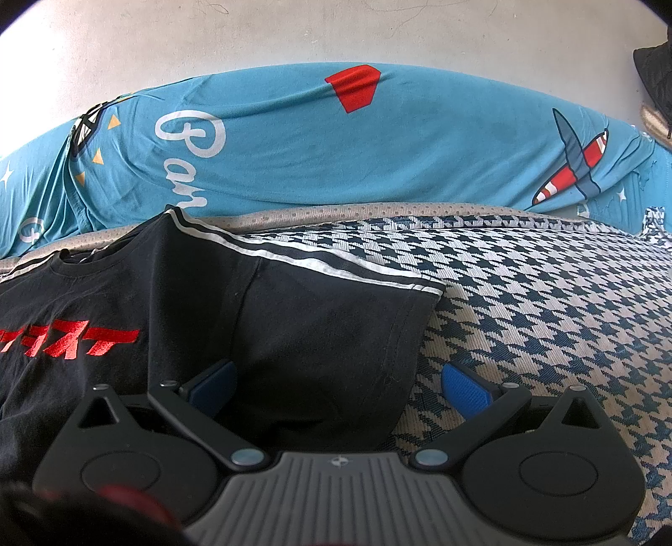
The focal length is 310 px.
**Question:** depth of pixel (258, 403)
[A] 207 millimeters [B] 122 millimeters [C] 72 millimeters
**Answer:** B

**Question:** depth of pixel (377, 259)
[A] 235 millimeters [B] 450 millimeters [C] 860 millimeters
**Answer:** A

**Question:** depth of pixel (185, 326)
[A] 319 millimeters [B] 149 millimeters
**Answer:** B

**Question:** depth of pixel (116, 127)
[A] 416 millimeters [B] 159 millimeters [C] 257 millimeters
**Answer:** C

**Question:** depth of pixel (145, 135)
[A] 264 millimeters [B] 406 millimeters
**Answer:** A

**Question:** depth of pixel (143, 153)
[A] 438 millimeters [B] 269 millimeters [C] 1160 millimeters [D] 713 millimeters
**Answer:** B

